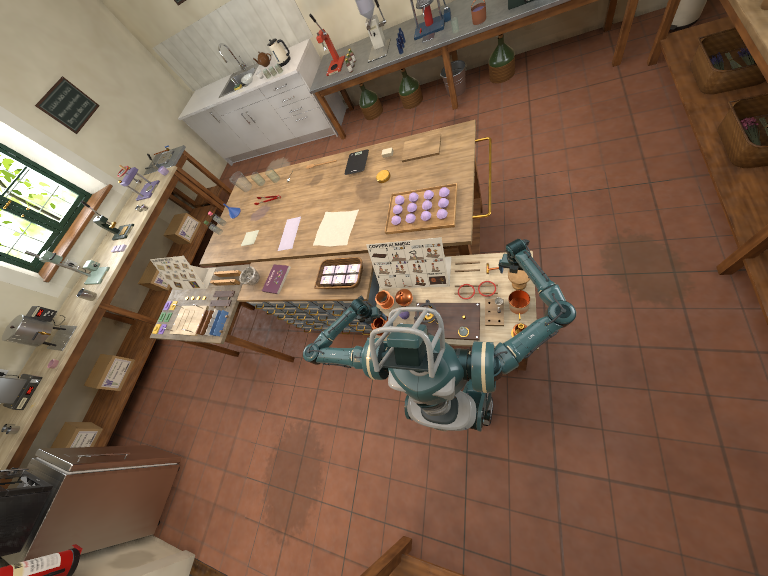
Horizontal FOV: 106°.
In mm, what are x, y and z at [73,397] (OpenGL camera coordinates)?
(-3379, -1192, -3149)

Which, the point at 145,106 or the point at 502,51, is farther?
the point at 145,106

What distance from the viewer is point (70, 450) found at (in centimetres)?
230.5

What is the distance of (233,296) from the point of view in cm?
214.2

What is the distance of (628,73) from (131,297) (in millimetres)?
5879

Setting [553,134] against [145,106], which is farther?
[145,106]

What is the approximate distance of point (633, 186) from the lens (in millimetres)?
2188

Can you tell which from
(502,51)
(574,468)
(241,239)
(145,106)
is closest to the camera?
(574,468)

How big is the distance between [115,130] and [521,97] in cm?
474.5

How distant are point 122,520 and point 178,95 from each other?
5.125m

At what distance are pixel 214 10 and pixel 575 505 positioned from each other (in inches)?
221.35

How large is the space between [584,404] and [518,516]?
2.474 feet

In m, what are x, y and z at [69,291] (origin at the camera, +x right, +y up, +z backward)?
(-3.413, -0.038, -3.141)

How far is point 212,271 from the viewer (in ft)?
7.773

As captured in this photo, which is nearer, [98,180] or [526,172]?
[526,172]

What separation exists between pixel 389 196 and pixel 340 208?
0.371 m

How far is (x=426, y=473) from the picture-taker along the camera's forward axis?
1.914 meters

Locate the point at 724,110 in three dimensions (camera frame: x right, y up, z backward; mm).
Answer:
(2321, 1210, -1973)

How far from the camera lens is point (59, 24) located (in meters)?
3.119

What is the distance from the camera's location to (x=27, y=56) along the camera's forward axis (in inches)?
114.37

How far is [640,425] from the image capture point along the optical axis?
1620 millimetres

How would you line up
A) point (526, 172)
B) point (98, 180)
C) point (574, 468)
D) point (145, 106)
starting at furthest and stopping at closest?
point (145, 106) > point (98, 180) > point (526, 172) > point (574, 468)

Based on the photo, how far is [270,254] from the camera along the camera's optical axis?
2121 millimetres
